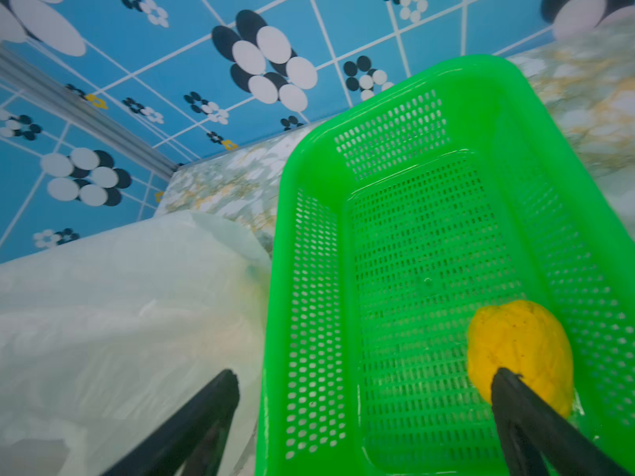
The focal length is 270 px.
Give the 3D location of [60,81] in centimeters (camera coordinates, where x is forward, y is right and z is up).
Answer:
(64.4, -51.9, 30.5)

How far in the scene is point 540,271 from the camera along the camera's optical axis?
0.206 m

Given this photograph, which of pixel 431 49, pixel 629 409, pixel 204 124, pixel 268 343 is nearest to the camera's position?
pixel 629 409

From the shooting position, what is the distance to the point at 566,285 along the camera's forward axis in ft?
0.570

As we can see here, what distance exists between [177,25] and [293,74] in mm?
188

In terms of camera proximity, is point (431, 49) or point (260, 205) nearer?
point (431, 49)

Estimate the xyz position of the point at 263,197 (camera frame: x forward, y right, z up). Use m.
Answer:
(0.506, -0.092, 0.070)

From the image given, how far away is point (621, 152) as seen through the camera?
0.207 meters

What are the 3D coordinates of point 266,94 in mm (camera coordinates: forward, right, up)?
(533, -93, 262)

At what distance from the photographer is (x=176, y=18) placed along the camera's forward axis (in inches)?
17.94

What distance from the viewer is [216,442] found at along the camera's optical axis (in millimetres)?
86

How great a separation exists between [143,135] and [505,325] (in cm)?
84.9

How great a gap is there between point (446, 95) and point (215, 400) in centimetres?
31.1

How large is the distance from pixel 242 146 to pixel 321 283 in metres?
0.495

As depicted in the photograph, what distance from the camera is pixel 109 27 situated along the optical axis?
0.503 metres

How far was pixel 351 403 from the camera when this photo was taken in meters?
0.264

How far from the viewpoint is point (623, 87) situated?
0.227 m

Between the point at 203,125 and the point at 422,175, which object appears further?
the point at 203,125

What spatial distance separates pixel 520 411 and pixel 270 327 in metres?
0.202

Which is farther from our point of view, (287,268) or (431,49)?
(431,49)

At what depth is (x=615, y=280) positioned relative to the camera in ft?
0.417

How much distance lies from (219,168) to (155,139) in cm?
22.6

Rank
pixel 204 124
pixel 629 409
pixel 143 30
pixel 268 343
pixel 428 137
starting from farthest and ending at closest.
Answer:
pixel 204 124, pixel 143 30, pixel 428 137, pixel 268 343, pixel 629 409
